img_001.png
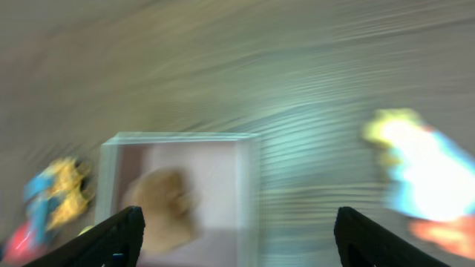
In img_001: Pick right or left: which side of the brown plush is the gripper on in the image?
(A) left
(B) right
B
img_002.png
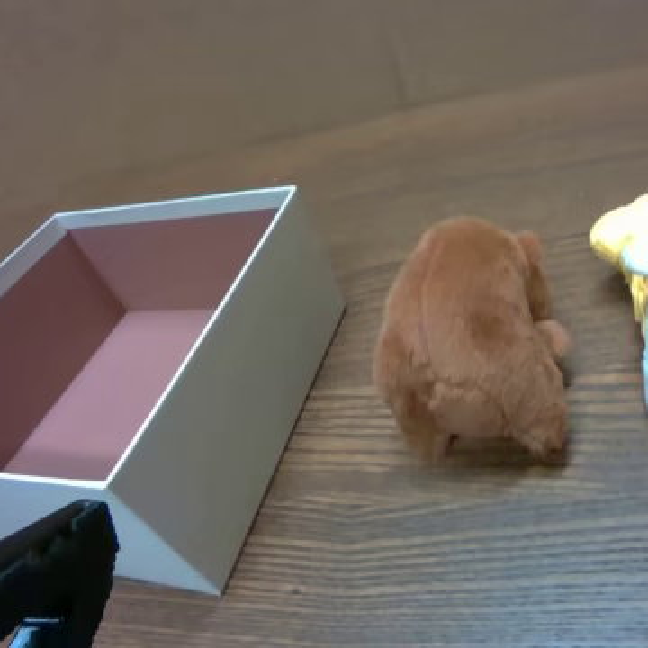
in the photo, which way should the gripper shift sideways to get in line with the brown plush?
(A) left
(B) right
B
